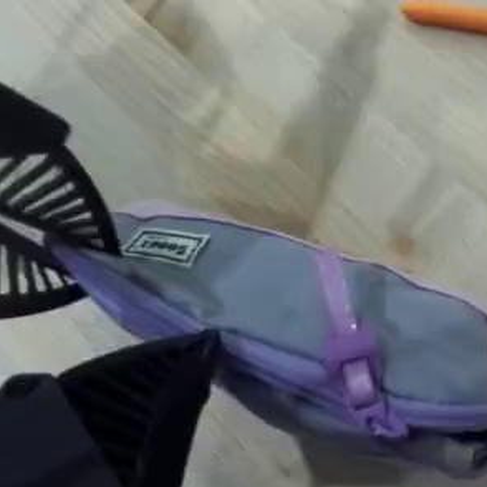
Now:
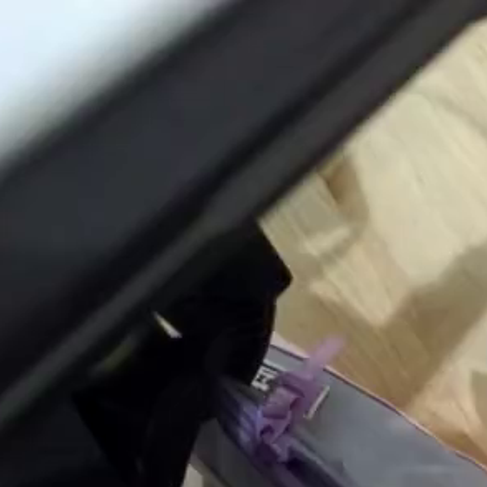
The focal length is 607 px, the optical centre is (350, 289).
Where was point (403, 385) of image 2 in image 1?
[292, 211]
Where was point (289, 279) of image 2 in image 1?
[67, 127]
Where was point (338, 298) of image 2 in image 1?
[219, 152]
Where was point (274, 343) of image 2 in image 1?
[162, 212]
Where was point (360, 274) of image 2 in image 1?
[231, 122]
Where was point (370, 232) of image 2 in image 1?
[229, 79]
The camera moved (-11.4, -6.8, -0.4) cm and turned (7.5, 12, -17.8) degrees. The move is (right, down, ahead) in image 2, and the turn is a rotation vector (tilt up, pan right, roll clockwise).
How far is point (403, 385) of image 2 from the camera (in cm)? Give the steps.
Match in image 1: (292, 211)
Lens distortion: small
Without the rotation = (292, 211) rotated by (-7.5, -12, 17.8) degrees = (178, 254)
Disparity in x = 178 - 403 = -225 px
Pixels from centre = 178 - 350 = -172 px
Depth = (focal length × move right - pixels from centre × move ahead) / disparity = (607 × (-11.4) - (-172) × (-0.4)) / (-225) = (-6919.8 - 68.8) / (-225) = -6988.6 / (-225) = 31.1 cm
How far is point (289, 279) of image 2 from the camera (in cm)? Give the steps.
Match in image 1: (67, 127)
Lens distortion: small
Without the rotation = (67, 127) rotated by (-7.5, -12, 17.8) degrees = (-30, 90)
Disparity in x = -30 - 289 = -319 px
Pixels from centre = -30 - 350 = -380 px
Depth = (focal length × move right - pixels from centre × move ahead) / disparity = (607 × (-11.4) - (-380) × (-0.4)) / (-319) = (-6919.8 - 152) / (-319) = -7071.8 / (-319) = 22.2 cm
